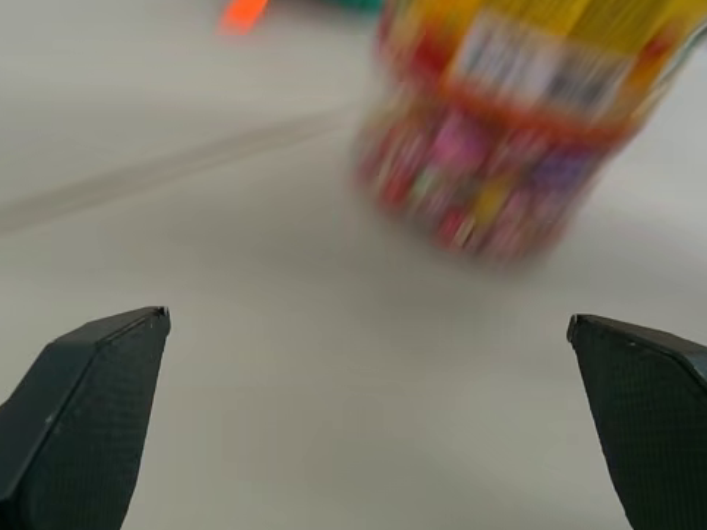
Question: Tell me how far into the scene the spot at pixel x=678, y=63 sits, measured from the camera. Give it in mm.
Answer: 227 mm

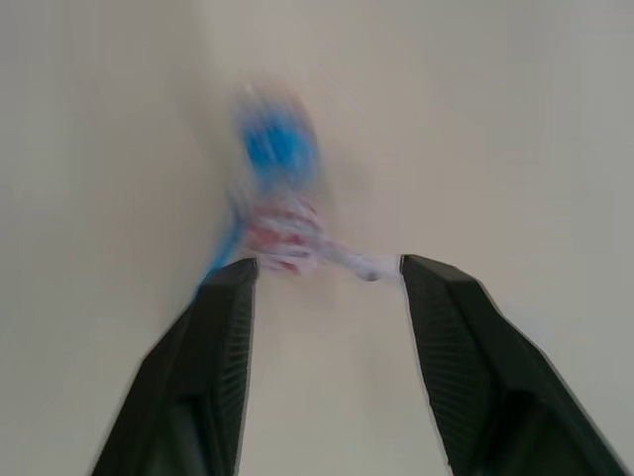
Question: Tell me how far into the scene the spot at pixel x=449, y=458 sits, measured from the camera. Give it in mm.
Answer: 74 mm

